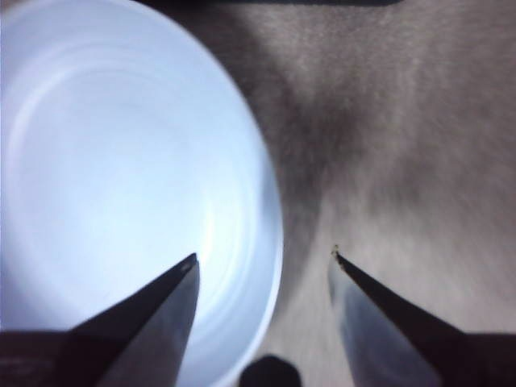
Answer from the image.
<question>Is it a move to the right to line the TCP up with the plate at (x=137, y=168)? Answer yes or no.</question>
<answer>no</answer>
